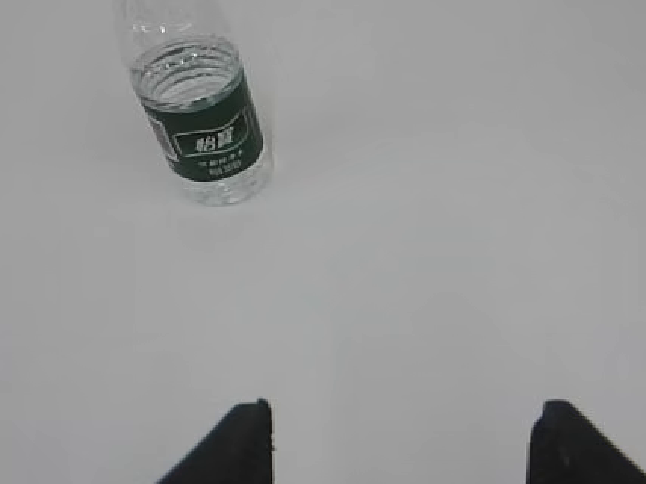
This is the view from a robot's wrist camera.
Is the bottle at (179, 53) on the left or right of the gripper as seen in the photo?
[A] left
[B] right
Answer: [A]
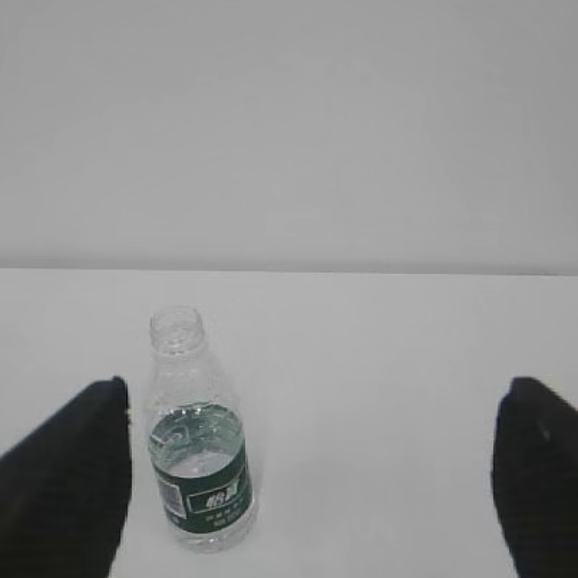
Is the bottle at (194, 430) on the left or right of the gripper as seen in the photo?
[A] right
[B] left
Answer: [B]
